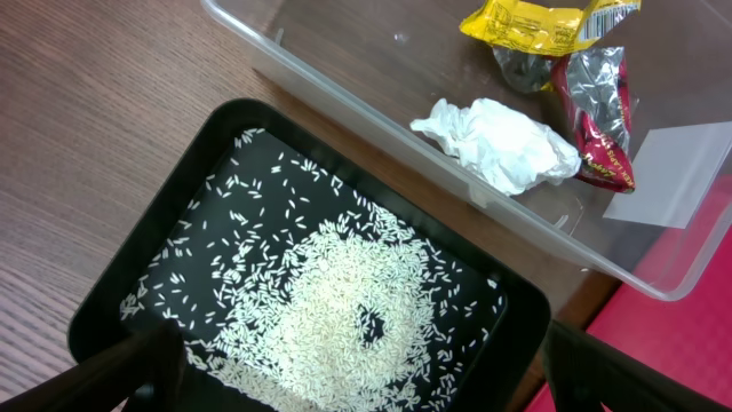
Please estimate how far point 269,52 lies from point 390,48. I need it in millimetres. My estimate is 136 mm.
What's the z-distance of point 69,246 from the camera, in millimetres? Point 69,246 sits about 243 mm away.
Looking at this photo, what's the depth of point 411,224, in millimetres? 283 mm from the camera.
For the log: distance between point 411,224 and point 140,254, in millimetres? About 185 mm.
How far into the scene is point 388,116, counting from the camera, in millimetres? Estimated at 282 mm.
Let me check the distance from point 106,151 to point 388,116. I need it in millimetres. It comes to 196 mm.
